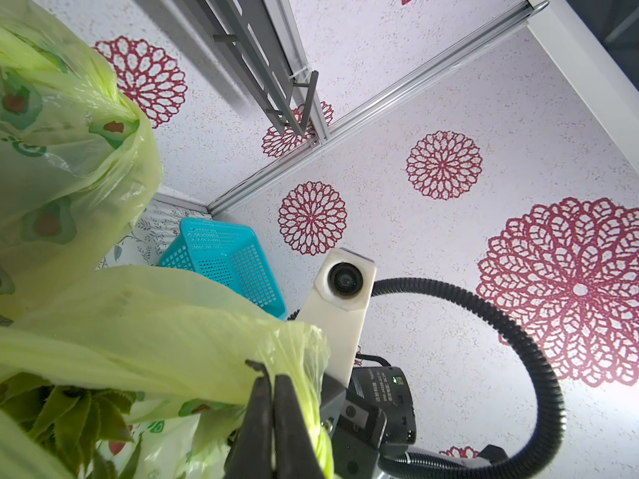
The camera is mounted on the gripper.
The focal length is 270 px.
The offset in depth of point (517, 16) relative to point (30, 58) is 521 millimeters.
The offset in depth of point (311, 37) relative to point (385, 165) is -307 millimeters.
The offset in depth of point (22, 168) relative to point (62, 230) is -34 millimeters.
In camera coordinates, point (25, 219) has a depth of 168 millimeters.
